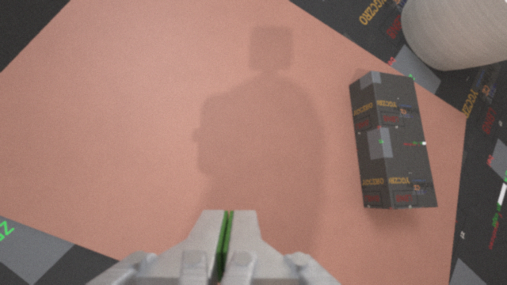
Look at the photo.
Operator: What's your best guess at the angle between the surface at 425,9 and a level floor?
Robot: 75°.
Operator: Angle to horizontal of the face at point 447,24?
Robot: 78°.
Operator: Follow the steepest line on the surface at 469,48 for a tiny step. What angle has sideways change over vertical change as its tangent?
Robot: 12°.
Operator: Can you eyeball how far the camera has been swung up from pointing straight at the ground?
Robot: 21°.
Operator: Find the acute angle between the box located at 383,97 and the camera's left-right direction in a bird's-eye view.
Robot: 89°.
